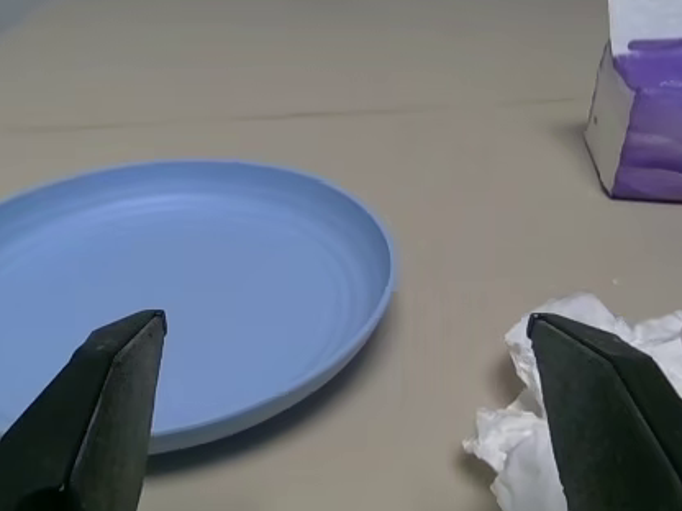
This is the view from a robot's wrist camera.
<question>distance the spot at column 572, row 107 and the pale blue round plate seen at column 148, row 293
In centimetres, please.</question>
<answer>34</answer>
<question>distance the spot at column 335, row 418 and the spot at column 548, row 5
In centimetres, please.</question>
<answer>71</answer>
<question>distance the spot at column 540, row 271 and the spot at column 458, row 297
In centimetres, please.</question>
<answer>4</answer>
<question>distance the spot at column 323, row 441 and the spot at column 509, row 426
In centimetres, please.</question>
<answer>6</answer>
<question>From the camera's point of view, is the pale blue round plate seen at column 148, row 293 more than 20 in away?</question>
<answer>nope</answer>
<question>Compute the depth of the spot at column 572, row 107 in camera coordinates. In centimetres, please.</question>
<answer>46</answer>
